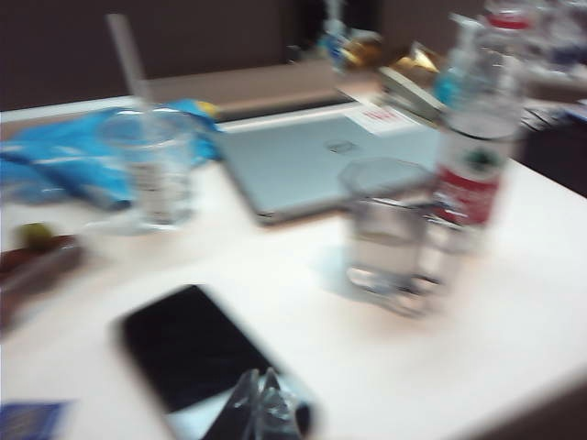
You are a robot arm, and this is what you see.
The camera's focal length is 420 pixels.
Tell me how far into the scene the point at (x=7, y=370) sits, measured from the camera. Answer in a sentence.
Seen from the camera, the point at (x=7, y=370) lies at a depth of 308 mm.
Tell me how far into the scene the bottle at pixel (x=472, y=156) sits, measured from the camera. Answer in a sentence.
Seen from the camera, the bottle at pixel (x=472, y=156) lies at a depth of 366 mm.
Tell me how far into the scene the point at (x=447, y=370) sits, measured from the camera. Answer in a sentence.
Seen from the camera, the point at (x=447, y=370) lies at a depth of 314 mm.
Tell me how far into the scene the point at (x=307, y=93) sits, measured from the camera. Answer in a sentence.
Seen from the camera, the point at (x=307, y=93) lies at a depth of 823 mm.
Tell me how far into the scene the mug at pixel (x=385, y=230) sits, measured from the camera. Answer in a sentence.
Seen from the camera, the mug at pixel (x=385, y=230) lies at a depth of 329 mm.
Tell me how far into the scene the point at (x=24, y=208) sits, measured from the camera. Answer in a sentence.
Seen from the camera, the point at (x=24, y=208) lies at a depth of 486 mm.
